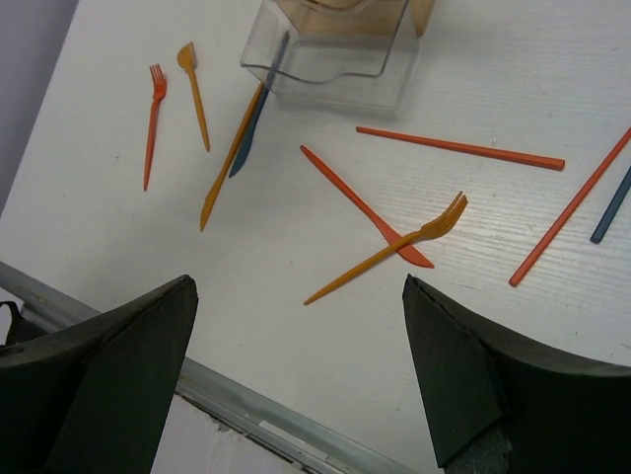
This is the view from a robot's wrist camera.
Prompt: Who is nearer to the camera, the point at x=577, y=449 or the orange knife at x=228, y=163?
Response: The point at x=577, y=449

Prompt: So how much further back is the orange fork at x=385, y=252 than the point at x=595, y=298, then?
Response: Approx. 7.1 centimetres

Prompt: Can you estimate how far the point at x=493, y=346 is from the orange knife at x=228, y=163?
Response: Approx. 41.7 centimetres

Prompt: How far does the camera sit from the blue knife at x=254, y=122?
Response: Approx. 45.3 centimetres

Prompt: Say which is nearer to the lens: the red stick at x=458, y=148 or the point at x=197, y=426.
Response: The red stick at x=458, y=148

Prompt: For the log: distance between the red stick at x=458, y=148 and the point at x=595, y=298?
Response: Approx. 16.0 centimetres

